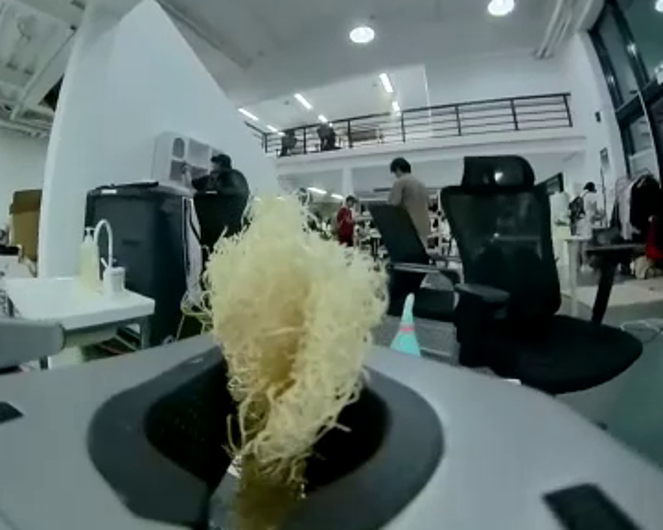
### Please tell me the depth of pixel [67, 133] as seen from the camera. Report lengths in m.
1.10 meters.

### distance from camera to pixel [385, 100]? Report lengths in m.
6.00 meters.

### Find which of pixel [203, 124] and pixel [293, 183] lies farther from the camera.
Pixel [293, 183].

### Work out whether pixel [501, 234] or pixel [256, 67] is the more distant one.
Pixel [256, 67].

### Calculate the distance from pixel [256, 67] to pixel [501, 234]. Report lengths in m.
7.67 meters.

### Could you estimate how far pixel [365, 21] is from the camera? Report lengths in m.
4.83 meters.

